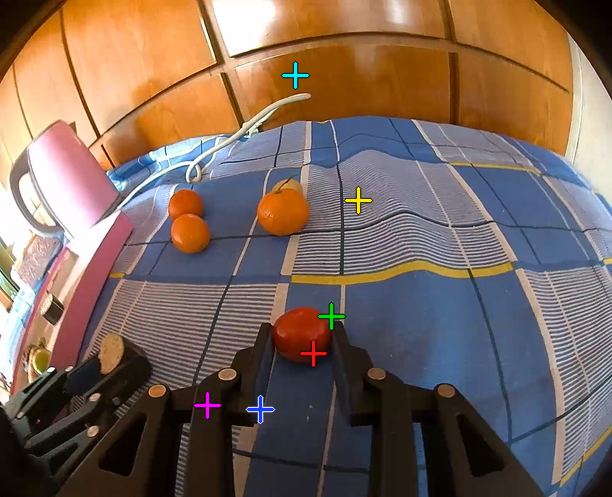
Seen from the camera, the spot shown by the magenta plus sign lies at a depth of 6.1 cm.
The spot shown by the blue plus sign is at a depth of 7.2 cm.
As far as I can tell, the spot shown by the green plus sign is 13.2 cm from the camera.
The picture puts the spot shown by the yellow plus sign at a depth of 19.4 cm.
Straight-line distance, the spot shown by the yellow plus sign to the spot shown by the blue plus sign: 17.5 cm.
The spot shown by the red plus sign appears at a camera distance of 10.7 cm.
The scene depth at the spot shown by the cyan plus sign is 29.2 cm.
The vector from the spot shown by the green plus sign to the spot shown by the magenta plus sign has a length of 8.6 cm.
